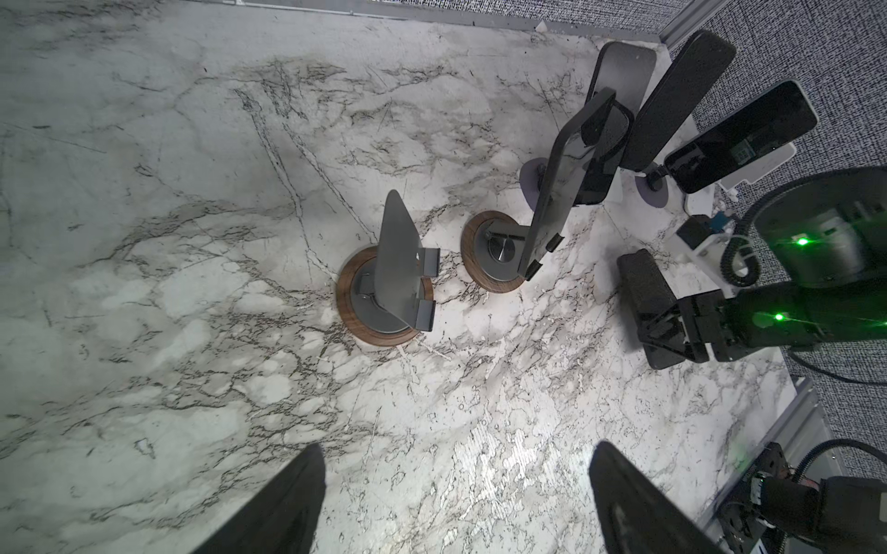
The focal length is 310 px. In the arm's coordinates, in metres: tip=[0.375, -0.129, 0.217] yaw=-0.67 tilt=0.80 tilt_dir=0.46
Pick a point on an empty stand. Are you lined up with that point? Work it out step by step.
Empty stand: at (394, 279)
Where the gripper would land if it went straight down: (358, 398)
Error right in the image: about 0.001 m
Error up in the image: about 0.076 m
Image right, in the arm's axes = (cos(yaw), sin(yaw)) = (cos(-0.67), sin(-0.67)) = (0.784, -0.621)
Image up, in the arm's axes = (-sin(yaw), cos(yaw)) = (0.621, 0.784)
Move = error right * image right + error up * image up = 0.001 * (0.784, -0.621) + 0.076 * (0.621, 0.784) = (0.048, 0.059) m
New position = tip + move = (0.375, -0.129) + (0.048, 0.059) = (0.423, -0.070) m
Length of the move = sqrt(0.048^2 + 0.059^2) = 0.076 m
Lined up (within 0.02 m)? 0.076 >= 0.02, so no
